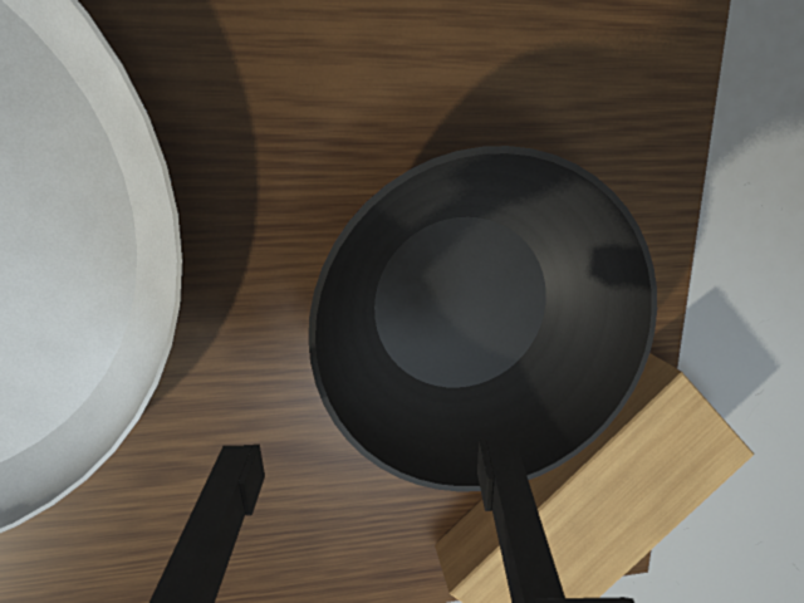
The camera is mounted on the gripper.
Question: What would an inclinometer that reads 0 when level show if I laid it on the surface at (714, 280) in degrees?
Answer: approx. 0 degrees

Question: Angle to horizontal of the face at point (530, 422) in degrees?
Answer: approx. 56 degrees

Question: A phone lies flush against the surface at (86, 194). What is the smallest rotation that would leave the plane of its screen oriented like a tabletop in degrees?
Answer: approx. 0 degrees

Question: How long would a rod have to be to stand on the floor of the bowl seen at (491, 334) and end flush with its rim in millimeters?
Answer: approx. 33 millimetres

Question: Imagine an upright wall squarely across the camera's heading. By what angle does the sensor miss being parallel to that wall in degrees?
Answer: approx. 72 degrees

